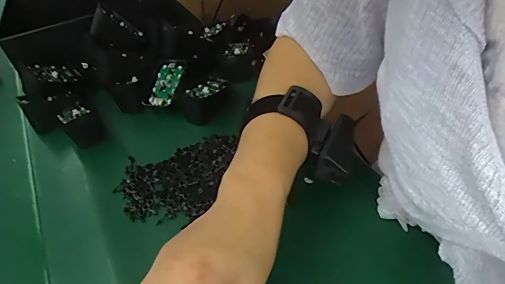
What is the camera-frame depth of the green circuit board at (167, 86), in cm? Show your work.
Edge pixels: (172, 59), (156, 107)
True size across the view ≈ 6.2 cm
Size in the image = √((172 - 156)² + (107 - 59)²) = 51 px
Focal length ≈ 370 px
Depth = focal length · true size / size in the image = 370 · 6.2 / 51 = 45.0 cm
